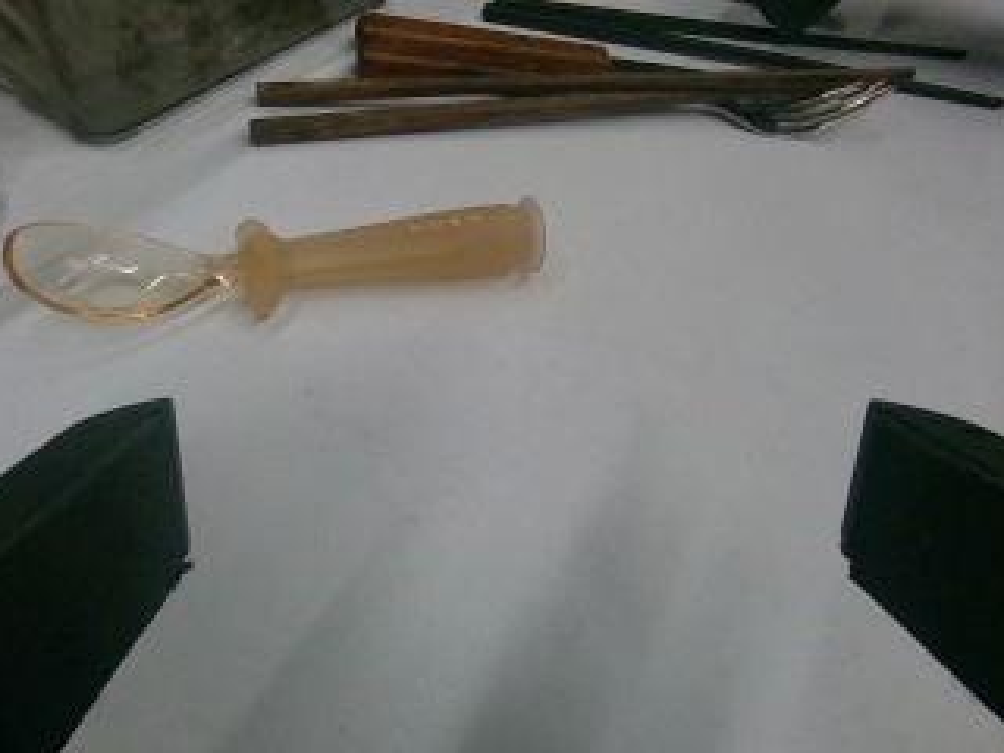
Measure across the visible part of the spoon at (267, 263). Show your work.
True size ≈ 13.7 cm
Edge pixels: (11, 276), (544, 249)
Apparent size = √((544 − 11)² + (276 − 249)²) = 534 px
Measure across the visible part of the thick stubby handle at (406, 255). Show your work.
True size ≈ 8.4 cm
Edge pixels: (239, 269), (545, 245)
Apparent size = √((545 − 239)² + (269 − 245)²) = 307 px
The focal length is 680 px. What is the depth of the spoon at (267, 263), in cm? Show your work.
Distance from the camera = focal length × true size ÷ apparent size = 680 × 13.7 ÷ 534 = 17.4 cm
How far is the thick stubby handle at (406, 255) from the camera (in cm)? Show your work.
Distance from the camera = focal length × true size ÷ apparent size = 680 × 8.4 ÷ 307 = 18.6 cm
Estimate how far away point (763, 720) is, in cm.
13.1
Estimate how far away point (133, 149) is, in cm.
20.4
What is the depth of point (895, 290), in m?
0.219
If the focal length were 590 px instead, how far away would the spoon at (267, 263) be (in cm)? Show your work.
Distance from the camera = focal length × true size ÷ apparent size = 590 × 13.7 ÷ 534 = 15.1 cm
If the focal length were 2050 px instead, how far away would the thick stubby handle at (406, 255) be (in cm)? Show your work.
Distance from the camera = focal length × true size ÷ apparent size = 2050 × 8.4 ÷ 307 = 56.1 cm
